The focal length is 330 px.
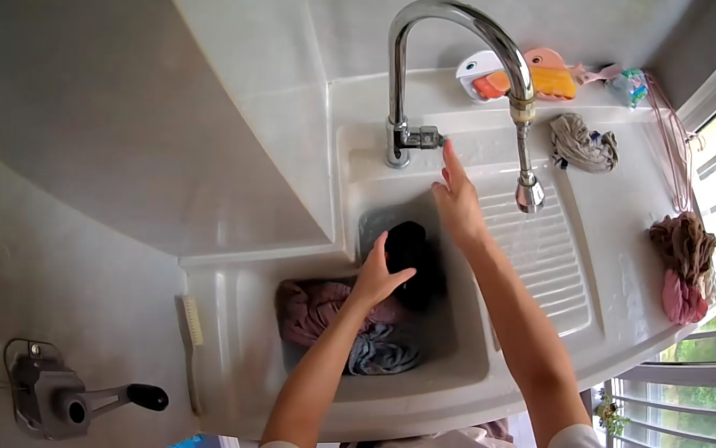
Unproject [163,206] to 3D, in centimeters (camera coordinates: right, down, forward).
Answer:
(-37.4, -2.7, 55.0)

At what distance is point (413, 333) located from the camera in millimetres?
666

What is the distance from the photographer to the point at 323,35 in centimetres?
51.1

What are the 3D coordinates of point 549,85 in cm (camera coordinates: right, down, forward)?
(38.2, -27.7, 53.6)

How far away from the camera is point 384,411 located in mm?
489

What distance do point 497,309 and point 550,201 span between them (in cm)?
31.4

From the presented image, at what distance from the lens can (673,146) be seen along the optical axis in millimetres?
532

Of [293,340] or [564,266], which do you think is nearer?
[564,266]

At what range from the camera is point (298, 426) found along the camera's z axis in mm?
356

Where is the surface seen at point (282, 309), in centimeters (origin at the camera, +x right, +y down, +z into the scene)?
(-16.5, 18.5, 68.2)

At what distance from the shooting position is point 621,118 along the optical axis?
21.39 inches

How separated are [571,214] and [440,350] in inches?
15.19

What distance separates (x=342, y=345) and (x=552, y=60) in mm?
682

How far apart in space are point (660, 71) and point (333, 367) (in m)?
1.067

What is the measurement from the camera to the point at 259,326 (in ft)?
1.964

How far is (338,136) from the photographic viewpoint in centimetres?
60.7

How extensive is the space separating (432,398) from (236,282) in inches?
15.74

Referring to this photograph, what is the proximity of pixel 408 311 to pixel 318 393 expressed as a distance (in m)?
0.323

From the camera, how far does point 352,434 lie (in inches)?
19.39
